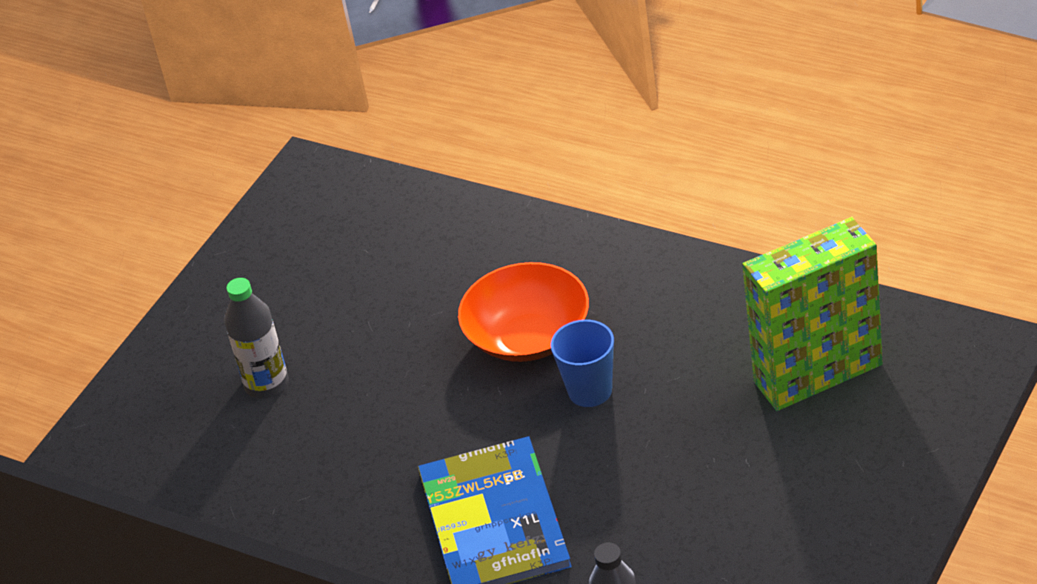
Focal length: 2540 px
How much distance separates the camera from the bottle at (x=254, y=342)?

Roughly 10.8 feet.

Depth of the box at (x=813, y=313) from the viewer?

That's 10.3 feet.

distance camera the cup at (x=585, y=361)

About 10.8 feet.

